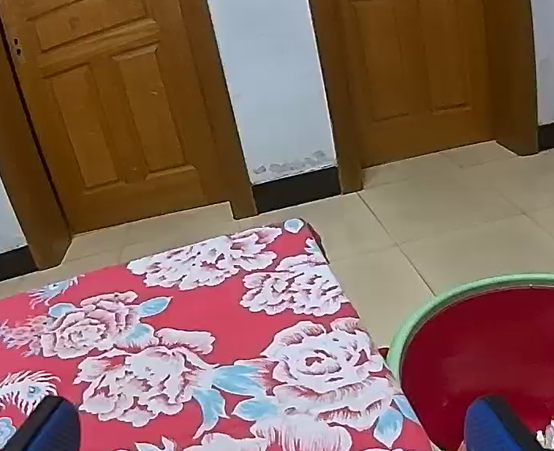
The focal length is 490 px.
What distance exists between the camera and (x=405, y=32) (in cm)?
196.5

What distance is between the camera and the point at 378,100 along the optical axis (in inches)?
81.67

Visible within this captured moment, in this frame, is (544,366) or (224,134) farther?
(224,134)

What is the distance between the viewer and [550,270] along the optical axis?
1.265 m

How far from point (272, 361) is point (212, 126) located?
1.553 meters

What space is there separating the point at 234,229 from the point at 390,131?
0.854 m

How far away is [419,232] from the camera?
160.9 centimetres

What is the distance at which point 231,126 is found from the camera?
71.66 inches

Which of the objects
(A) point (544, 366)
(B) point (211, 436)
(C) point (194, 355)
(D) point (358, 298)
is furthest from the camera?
(D) point (358, 298)

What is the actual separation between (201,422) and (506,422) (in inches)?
11.03

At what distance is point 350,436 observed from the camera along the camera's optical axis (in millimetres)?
293

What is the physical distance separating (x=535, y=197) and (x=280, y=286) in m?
1.549

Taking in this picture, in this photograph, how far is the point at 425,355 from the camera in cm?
43.4

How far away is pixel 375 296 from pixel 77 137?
1456mm

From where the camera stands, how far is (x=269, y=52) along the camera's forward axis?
1722mm

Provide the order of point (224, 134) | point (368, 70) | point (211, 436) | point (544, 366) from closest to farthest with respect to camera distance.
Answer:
point (211, 436) < point (544, 366) < point (224, 134) < point (368, 70)

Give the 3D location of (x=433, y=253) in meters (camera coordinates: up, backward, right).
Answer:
(-0.084, -1.476, 0.493)

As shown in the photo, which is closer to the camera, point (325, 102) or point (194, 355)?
point (194, 355)

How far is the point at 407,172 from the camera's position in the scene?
6.783 ft

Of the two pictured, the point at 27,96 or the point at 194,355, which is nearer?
the point at 194,355

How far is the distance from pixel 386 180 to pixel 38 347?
174.7cm

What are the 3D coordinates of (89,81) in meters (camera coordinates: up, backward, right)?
(0.620, -1.894, -0.789)

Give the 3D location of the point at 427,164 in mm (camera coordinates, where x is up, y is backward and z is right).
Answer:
(277, -2096, 671)
